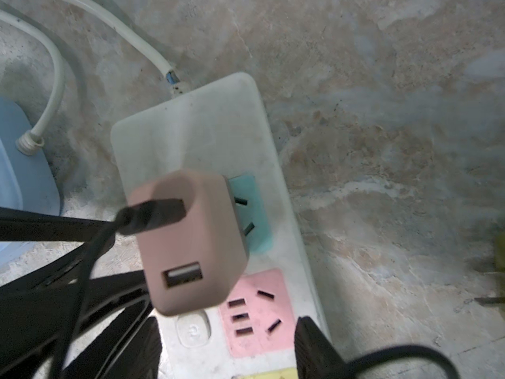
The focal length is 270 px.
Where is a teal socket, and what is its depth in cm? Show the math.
Location: (251, 210)
Opposite edges: (240, 176), (263, 251)
Span in pixels = √((263 − 240)² + (251 − 176)²) = 78 px
Real span ≈ 3.4 cm
Depth = focal length × real span / span in pixels = 270 × 3.4 / 78 = 11.8 cm
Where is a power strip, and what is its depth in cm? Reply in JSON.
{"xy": [206, 131], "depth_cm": 12.7}
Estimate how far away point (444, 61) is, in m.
0.134
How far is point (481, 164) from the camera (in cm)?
13.1
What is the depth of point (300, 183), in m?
0.148
